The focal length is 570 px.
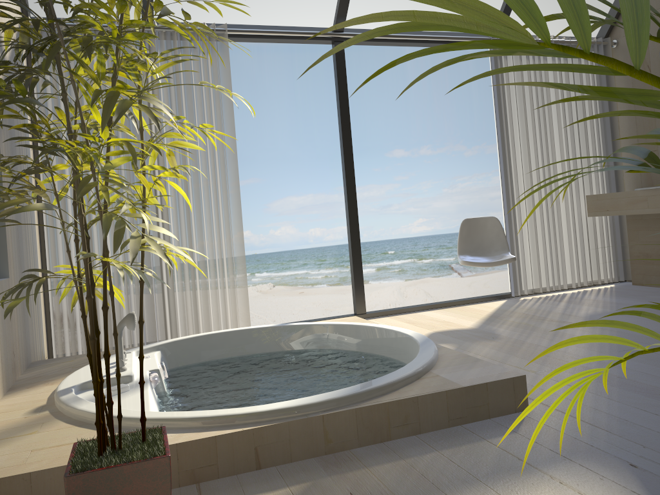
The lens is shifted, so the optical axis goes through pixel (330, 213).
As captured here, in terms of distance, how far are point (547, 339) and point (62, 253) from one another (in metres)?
2.86

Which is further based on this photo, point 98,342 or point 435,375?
point 435,375

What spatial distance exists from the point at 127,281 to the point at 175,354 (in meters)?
0.72

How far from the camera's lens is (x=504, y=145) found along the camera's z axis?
4.49 m

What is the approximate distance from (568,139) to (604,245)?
3.06 feet

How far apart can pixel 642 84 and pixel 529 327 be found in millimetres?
2551

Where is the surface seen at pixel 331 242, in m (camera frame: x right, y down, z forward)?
(0.04, 0.76, 14.67)

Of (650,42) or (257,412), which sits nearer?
(257,412)

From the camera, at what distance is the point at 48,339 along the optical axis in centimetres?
348

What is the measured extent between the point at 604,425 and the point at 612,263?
11.0 ft

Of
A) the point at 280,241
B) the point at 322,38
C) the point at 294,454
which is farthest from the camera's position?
the point at 280,241

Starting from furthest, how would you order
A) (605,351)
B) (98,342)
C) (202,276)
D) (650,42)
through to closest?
1. (650,42)
2. (202,276)
3. (605,351)
4. (98,342)

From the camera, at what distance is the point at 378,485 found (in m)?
1.54

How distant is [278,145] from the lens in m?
14.5

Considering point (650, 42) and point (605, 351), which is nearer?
point (605, 351)

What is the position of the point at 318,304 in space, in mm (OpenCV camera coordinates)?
(-288, 2332, 14578)

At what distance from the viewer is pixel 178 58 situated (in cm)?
369

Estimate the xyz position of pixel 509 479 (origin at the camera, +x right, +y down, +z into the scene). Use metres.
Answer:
(0.48, 0.70, 1.51)

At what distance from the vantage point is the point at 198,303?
3.67m

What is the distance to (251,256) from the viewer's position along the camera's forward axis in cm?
1425

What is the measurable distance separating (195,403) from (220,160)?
1850 millimetres

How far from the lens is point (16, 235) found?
2.81 metres

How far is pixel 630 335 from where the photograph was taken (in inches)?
118
